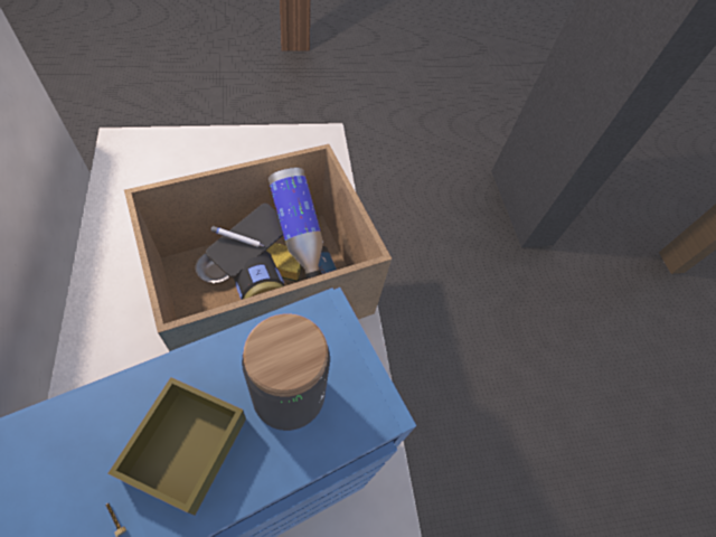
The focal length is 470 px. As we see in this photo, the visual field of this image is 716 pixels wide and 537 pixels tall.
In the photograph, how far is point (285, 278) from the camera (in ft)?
3.369

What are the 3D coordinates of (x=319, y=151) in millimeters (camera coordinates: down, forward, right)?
(-239, 954, -79)

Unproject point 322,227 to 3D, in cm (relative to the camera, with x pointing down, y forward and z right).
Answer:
(-9.8, 111.6, -8.4)

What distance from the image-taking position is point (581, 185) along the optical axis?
5.717ft

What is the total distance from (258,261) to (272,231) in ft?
0.233

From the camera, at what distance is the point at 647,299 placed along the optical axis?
2.005 metres

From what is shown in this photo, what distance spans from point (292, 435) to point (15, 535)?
265 mm

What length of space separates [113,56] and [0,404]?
86.90 inches

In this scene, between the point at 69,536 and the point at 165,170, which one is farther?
the point at 165,170

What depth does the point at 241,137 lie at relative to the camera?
49.18 inches

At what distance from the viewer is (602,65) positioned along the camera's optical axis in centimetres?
149.9

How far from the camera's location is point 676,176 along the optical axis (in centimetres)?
244.0

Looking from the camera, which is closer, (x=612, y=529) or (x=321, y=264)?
(x=321, y=264)

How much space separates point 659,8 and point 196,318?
4.706 ft

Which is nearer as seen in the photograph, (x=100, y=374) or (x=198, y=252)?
(x=100, y=374)

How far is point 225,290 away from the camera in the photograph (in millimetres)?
1002

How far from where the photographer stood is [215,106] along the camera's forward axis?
234.6 centimetres
